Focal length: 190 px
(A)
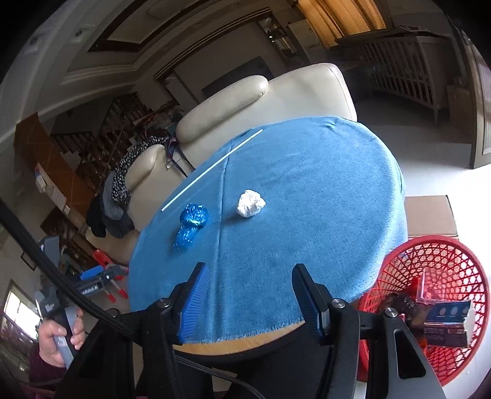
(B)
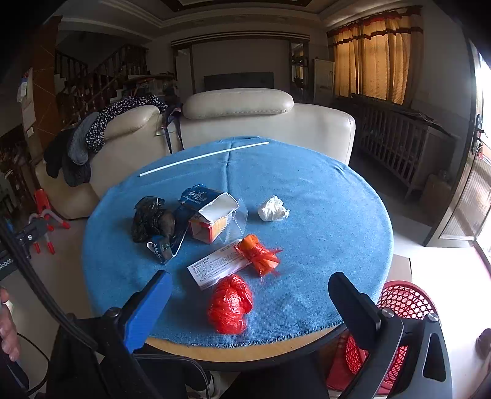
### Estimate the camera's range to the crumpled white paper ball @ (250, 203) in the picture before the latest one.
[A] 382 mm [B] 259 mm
A

